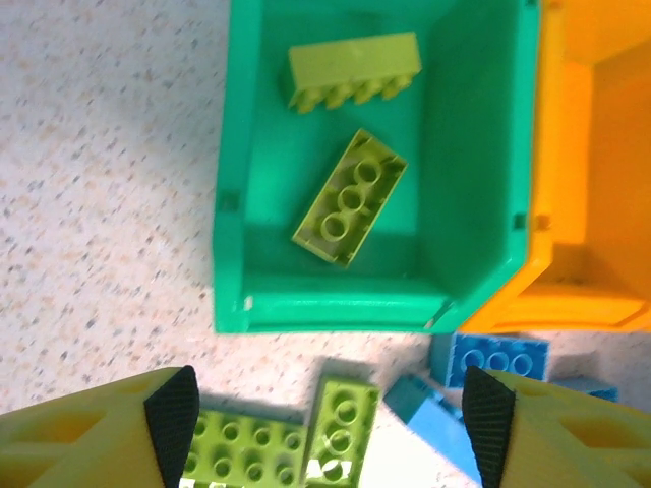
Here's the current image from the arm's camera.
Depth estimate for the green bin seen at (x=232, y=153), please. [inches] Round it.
5 in
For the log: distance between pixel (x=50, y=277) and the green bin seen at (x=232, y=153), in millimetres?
125 mm
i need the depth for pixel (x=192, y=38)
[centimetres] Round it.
20 cm
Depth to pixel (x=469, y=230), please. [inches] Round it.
7 in
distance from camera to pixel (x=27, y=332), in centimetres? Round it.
19 cm
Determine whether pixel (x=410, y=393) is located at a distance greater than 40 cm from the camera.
Nope
